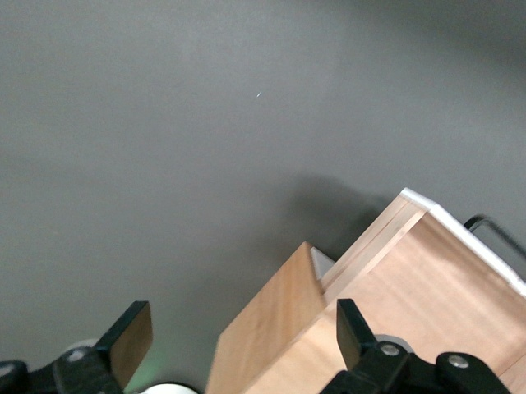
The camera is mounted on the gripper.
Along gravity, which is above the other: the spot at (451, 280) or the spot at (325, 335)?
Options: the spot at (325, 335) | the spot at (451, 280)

the spot at (325, 335)

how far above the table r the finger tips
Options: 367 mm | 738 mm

367 mm

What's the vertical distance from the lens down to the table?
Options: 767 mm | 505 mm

505 mm

